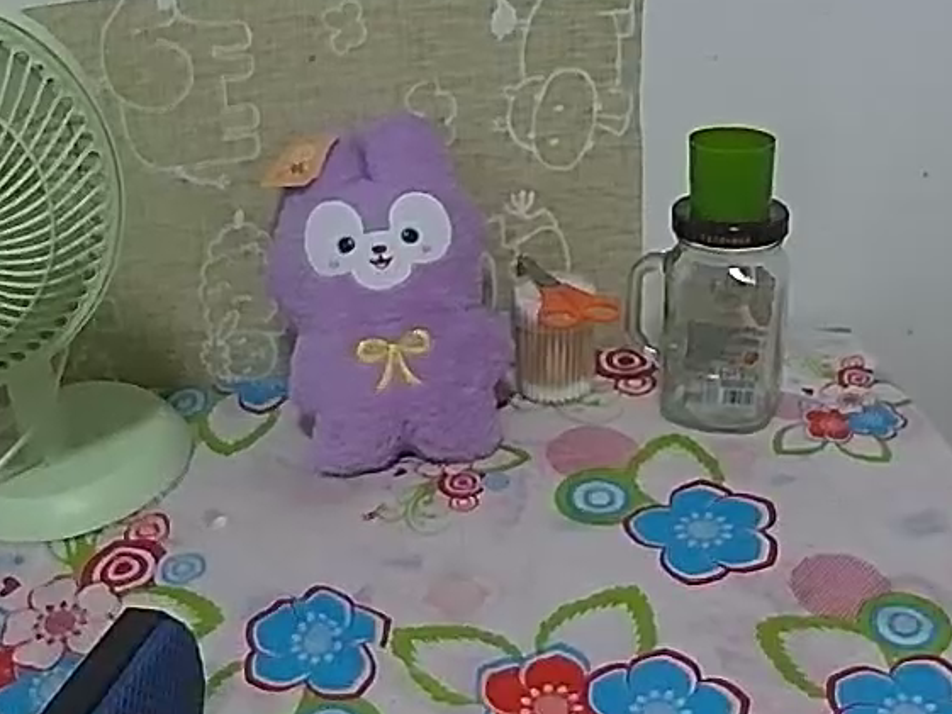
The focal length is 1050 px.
Hauling the purple plush bunny over to the green cap at pixel (x=732, y=177), which side of the purple plush bunny is the trailing side, right or left? -> left
Someone faces the lens and wants the green cap at pixel (x=732, y=177). Starting from the purple plush bunny, which way should they reach, their left or right? -> left
Suppose the photo is turned upside down. Does the purple plush bunny end up nearer the top than the green cap at pixel (x=732, y=177)? -> yes
